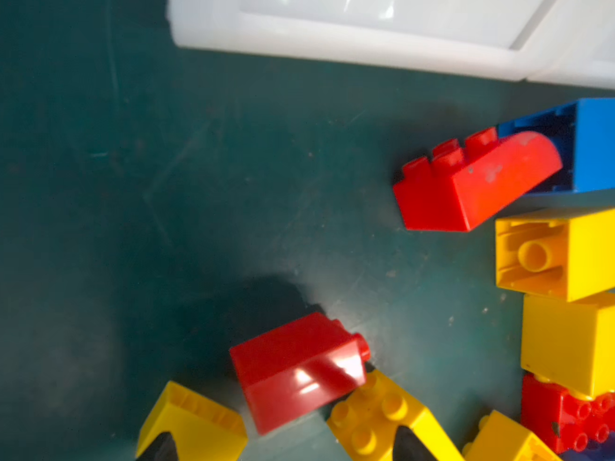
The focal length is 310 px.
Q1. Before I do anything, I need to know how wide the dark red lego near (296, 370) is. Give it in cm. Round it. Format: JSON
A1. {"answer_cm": 3}

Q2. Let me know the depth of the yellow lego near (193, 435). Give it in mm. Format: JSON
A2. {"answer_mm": 103}

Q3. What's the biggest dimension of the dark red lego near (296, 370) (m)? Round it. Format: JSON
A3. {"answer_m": 0.04}

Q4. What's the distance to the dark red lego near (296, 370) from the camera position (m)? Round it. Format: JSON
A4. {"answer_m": 0.10}

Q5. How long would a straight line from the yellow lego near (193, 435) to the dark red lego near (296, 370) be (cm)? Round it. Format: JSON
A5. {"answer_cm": 4}

